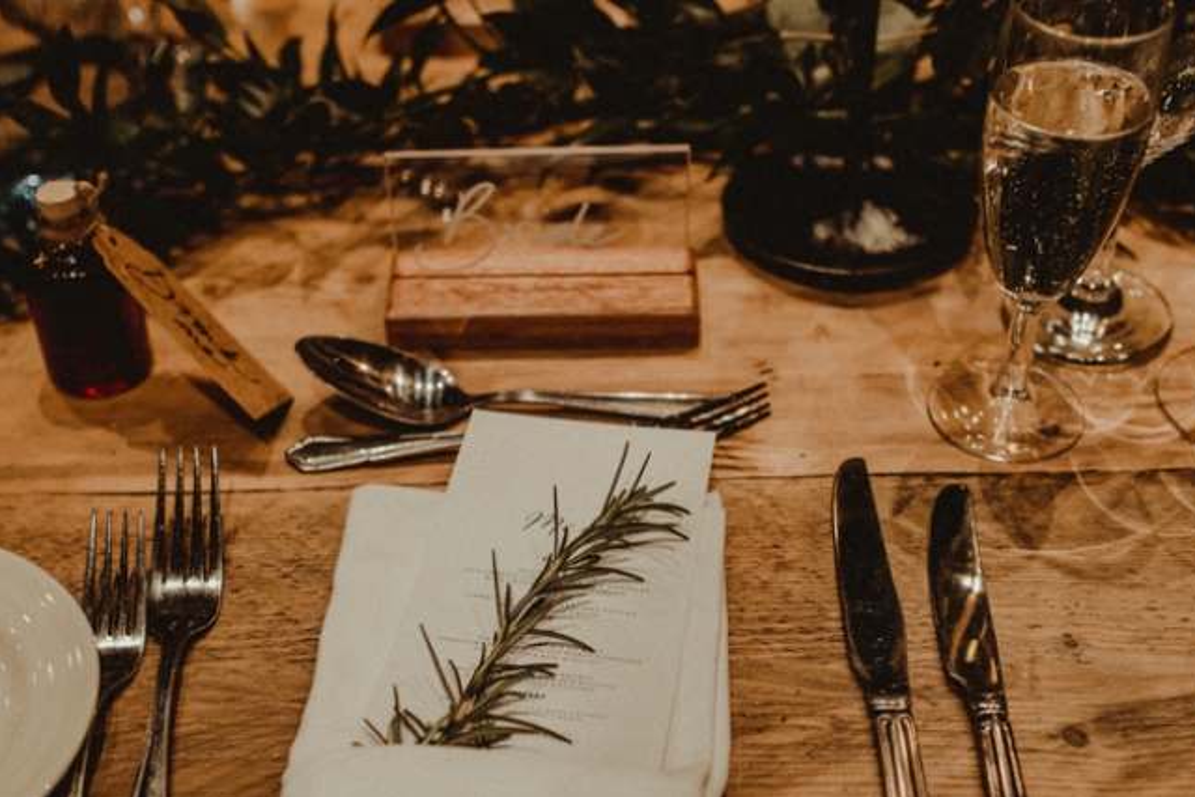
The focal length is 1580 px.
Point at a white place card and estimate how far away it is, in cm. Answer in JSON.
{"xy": [518, 545], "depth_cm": 62.0}
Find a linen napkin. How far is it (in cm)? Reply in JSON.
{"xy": [516, 790], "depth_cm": 51.3}
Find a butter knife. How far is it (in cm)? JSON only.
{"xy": [887, 710], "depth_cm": 56.9}
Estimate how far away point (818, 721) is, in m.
0.576
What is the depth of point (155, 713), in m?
0.568
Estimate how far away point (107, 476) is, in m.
0.684
